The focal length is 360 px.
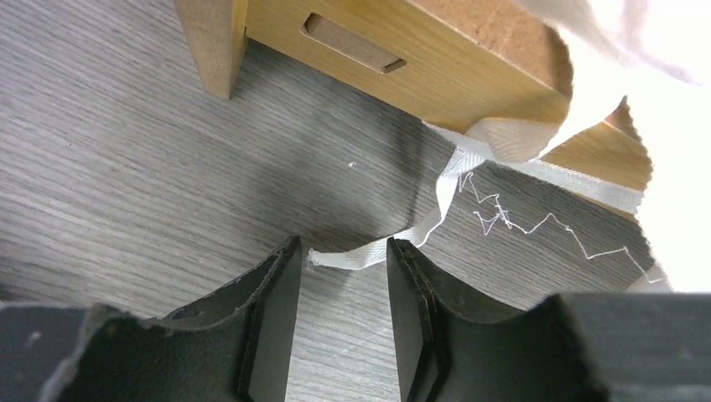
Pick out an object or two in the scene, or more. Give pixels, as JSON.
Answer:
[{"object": "white ribbon tie", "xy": [357, 257]}]

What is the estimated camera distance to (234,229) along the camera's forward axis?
0.472 feet

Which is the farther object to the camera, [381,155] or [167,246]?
[381,155]

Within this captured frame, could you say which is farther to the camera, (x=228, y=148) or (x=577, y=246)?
(x=577, y=246)

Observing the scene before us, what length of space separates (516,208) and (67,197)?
196 millimetres

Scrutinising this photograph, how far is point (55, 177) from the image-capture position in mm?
122

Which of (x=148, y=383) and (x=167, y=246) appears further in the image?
(x=167, y=246)

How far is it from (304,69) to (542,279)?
169 mm

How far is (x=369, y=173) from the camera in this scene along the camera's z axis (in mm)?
160

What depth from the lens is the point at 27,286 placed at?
123 millimetres

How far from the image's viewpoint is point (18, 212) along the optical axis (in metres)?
0.119

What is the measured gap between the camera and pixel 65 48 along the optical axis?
11.9cm

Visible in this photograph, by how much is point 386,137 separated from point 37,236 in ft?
0.440

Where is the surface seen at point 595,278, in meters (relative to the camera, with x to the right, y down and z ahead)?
(0.146, 0.047, 0.218)

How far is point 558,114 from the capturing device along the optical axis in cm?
7.1

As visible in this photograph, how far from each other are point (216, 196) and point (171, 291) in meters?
0.040

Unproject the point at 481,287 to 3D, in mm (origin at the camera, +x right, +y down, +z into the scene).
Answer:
(66, 45, 189)

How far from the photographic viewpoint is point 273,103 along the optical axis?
0.143 meters
